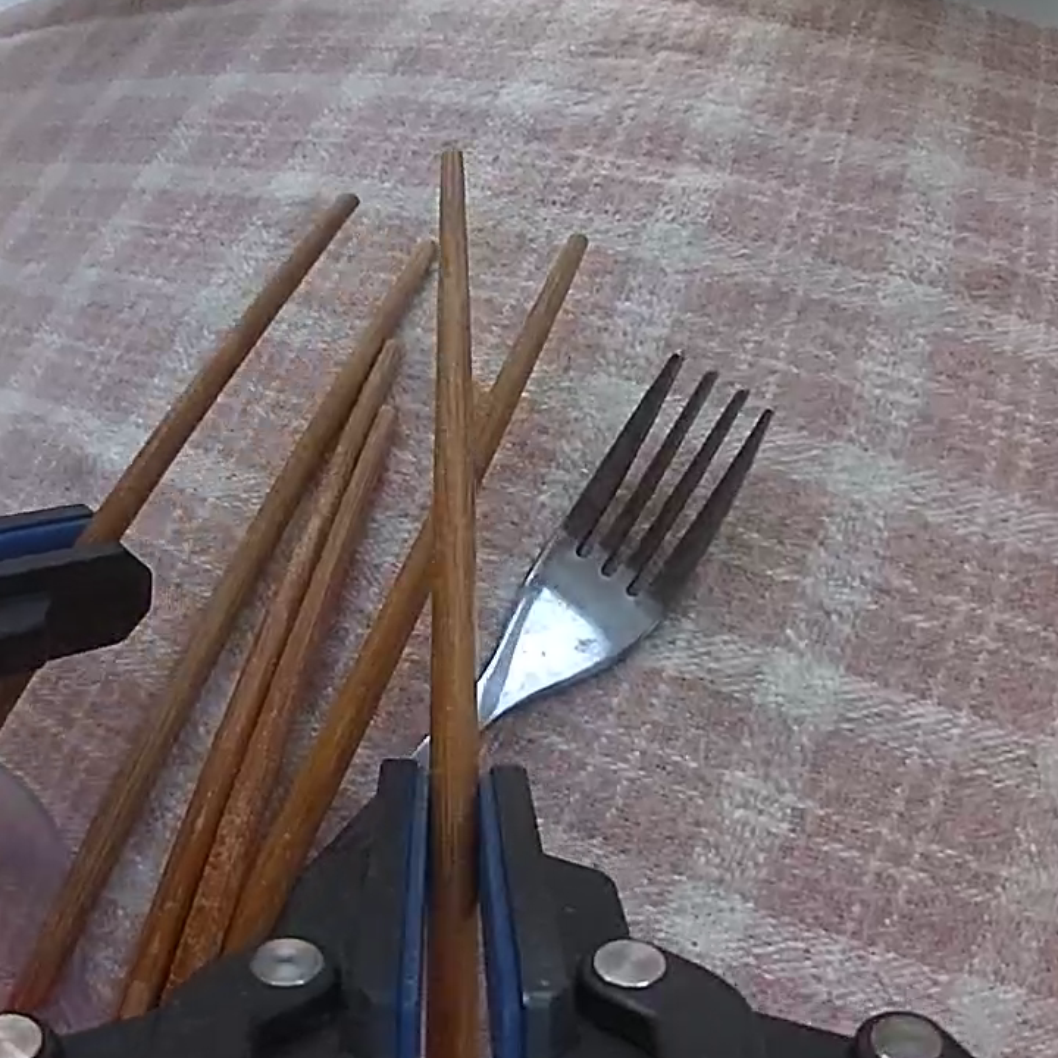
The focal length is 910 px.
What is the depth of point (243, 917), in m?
0.139
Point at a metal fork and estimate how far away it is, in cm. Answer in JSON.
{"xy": [588, 598], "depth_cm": 15.1}
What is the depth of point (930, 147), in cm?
16.3
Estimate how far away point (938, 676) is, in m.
0.129
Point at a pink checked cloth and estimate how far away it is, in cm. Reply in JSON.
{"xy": [1013, 725], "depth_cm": 12.2}
